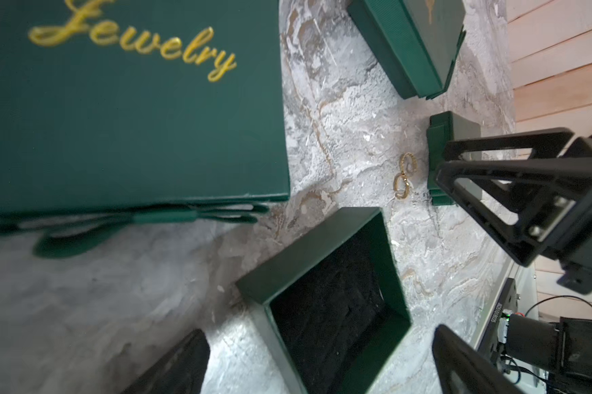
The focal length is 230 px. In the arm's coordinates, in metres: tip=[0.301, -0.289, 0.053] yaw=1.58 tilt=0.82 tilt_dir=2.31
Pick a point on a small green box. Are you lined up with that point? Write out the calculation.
Small green box: at (306, 298)
Where the gripper would land, going straight down: (290, 318)
Error right in the image ≈ 0.010 m
Error up in the image ≈ 0.007 m
Image right, in the arm's axes = (cos(yaw), sin(yaw)) = (cos(1.58), sin(1.58)) = (-0.009, 1.000)
Image up, in the arm's axes = (-sin(yaw), cos(yaw)) = (-1.000, -0.009)
Move = error right * image right + error up * image up = 0.010 * (-0.009, 1.000) + 0.007 * (-1.000, -0.009) = (-0.007, 0.010) m
New position = tip + move = (0.301, -0.289) + (-0.007, 0.010) = (0.294, -0.279) m
Distance to move = sqrt((-0.007)^2 + 0.010^2) = 0.012 m
Lined up (within 0.02 m)? 0.012 < 0.02, so yes
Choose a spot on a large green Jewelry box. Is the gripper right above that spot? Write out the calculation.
Large green Jewelry box: at (143, 126)
Where the gripper would land, going straight down: (290, 318)
Error right in the image ≈ -0.059 m
Error up in the image ≈ 0.070 m
Image right, in the arm's axes = (cos(yaw), sin(yaw)) = (cos(1.58), sin(1.58)) = (-0.009, 1.000)
Image up, in the arm's axes = (-sin(yaw), cos(yaw)) = (-1.000, -0.009)
Move = error right * image right + error up * image up = -0.059 * (-0.009, 1.000) + 0.070 * (-1.000, -0.009) = (-0.069, -0.060) m
New position = tip + move = (0.301, -0.289) + (-0.069, -0.060) = (0.232, -0.349) m
Distance to move = sqrt((-0.069)^2 + (-0.060)^2) = 0.091 m
Lined up (within 0.02 m)? 0.091 >= 0.02, so no
